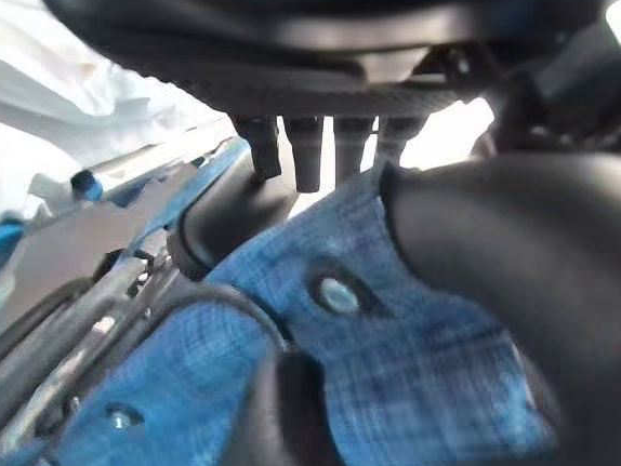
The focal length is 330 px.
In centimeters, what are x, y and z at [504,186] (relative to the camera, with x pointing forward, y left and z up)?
(4.6, -2.8, 0.7)

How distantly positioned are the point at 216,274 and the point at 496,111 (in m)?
0.077

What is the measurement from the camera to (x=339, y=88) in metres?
0.065

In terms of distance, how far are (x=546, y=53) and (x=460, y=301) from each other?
0.046m

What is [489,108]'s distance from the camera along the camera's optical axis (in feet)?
0.199

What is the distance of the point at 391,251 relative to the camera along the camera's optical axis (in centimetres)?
6.4

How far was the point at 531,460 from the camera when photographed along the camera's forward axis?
0.144 feet

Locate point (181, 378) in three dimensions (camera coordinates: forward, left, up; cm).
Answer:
(10.0, 3.9, -4.4)

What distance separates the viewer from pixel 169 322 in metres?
0.102

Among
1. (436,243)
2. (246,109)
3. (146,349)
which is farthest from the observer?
(146,349)

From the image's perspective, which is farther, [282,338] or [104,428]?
[104,428]

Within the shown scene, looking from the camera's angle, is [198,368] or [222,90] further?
[198,368]

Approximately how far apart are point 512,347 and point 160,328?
98mm

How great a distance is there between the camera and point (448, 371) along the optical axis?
0.070 meters

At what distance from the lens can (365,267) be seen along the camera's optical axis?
2.71 inches

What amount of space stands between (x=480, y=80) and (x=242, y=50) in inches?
1.64

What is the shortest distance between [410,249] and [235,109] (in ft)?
0.160

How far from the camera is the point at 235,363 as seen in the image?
0.091 meters

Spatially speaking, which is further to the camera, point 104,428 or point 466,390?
point 104,428

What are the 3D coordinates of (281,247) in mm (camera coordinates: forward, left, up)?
(78, 7, -3)

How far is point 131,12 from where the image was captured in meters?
0.053

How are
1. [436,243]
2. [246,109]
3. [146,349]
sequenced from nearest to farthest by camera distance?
[436,243], [246,109], [146,349]
